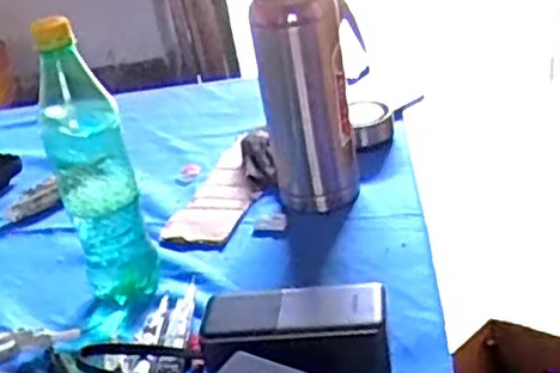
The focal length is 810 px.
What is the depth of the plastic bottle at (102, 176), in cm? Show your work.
Opposite edges: (50, 15), (128, 303)
True span ~ 24.3 cm
Span in pixels = sqrt((128 - 50)**2 + (303 - 15)**2) = 298 px
Distance = focal length * true span / span in pixels = 810 * 24.3 / 298 = 66.1 cm
